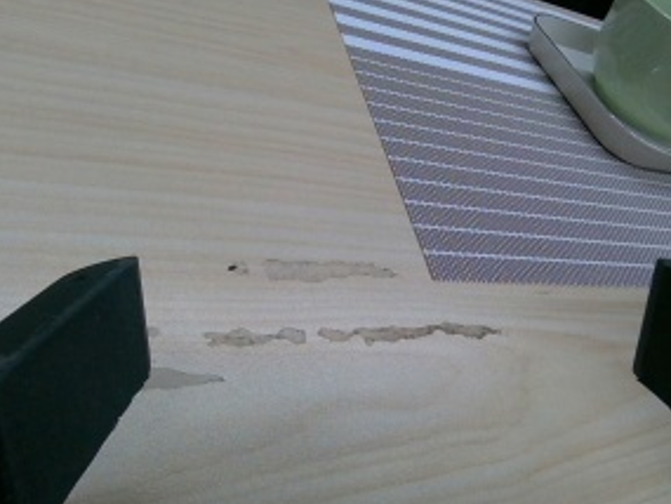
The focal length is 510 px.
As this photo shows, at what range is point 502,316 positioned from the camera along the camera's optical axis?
0.185 m

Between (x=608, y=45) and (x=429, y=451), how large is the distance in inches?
11.38

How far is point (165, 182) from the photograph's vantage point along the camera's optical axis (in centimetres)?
17.2

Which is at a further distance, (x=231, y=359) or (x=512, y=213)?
(x=512, y=213)

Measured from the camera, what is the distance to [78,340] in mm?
69

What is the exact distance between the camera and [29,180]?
6.10 inches

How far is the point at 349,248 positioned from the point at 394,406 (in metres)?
0.058

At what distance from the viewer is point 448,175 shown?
0.229 meters

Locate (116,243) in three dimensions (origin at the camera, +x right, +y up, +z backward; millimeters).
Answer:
(-64, 3, -151)

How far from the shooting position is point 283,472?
126 mm

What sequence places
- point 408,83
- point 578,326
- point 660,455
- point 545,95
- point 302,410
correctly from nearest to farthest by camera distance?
point 302,410 → point 660,455 → point 578,326 → point 408,83 → point 545,95

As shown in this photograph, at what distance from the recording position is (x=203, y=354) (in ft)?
0.455

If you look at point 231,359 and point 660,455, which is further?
point 660,455

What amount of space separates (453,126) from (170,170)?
14.7 cm

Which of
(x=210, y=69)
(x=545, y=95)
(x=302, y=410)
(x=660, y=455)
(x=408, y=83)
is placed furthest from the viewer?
(x=545, y=95)

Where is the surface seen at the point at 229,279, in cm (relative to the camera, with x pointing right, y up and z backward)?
(-3.2, -0.8, -15.6)

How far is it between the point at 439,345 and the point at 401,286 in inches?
0.95

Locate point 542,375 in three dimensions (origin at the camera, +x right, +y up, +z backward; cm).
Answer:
(7.1, -4.2, -17.3)

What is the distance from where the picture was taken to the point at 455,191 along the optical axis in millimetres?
223

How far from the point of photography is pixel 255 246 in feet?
0.551

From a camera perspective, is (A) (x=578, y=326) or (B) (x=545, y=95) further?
(B) (x=545, y=95)

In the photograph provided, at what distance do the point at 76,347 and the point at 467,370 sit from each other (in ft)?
0.410

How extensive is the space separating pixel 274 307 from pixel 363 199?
0.215 feet
